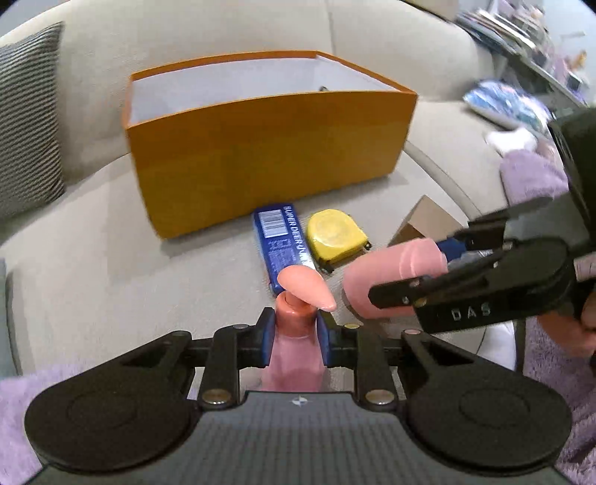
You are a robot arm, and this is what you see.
> Tell me how far into the scene the open orange box near column 268, row 142 sits, measured from the camera. Give it in cm. Digits only.
21.7
> Which is the more faraway one, pixel column 115, row 102 or the blue packet near column 285, row 244?
pixel column 115, row 102
> how about the yellow tape measure near column 335, row 237, is it farther than 38cm from the camera
Reply YES or NO.
NO
> Would you say pixel column 148, row 249 sits under 50cm away from the camera? Reply YES or NO.
YES
